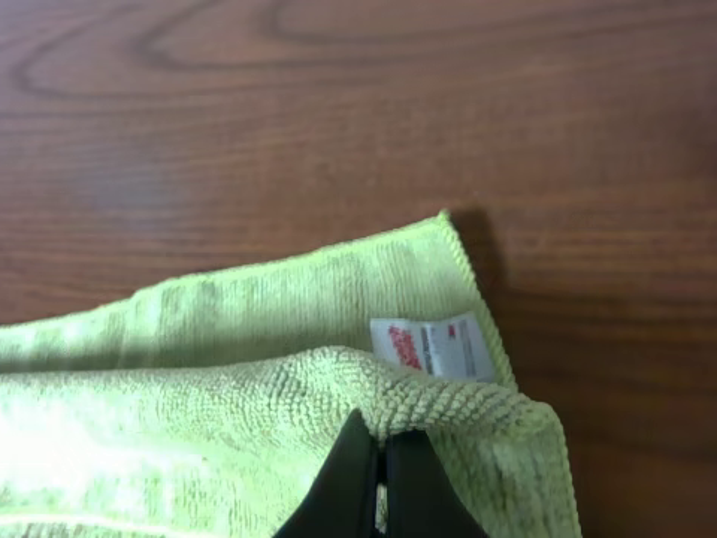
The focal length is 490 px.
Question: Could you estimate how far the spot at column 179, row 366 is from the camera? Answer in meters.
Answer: Approximately 0.187 m.

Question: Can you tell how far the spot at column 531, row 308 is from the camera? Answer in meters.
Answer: 0.151 m or so.

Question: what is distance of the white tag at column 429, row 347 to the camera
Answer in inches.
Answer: Depth: 5.7 in.

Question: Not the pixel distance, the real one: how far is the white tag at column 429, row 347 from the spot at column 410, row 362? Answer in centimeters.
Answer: About 0.7 cm.

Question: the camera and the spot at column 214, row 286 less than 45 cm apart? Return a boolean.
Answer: true

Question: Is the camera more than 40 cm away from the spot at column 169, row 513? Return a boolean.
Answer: false

